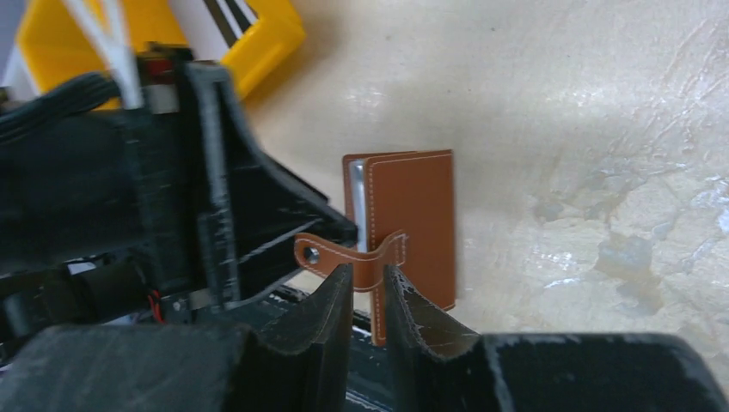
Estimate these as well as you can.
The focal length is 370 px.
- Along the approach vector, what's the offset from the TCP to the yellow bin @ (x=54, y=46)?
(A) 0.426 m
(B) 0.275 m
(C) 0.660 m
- B
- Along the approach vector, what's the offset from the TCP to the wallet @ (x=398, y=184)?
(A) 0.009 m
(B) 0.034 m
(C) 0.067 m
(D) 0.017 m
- C
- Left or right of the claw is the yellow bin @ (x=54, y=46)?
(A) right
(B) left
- B
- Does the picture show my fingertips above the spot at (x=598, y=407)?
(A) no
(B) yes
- B
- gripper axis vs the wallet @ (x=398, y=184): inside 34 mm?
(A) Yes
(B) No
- A
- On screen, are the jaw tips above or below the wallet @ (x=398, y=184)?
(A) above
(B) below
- B
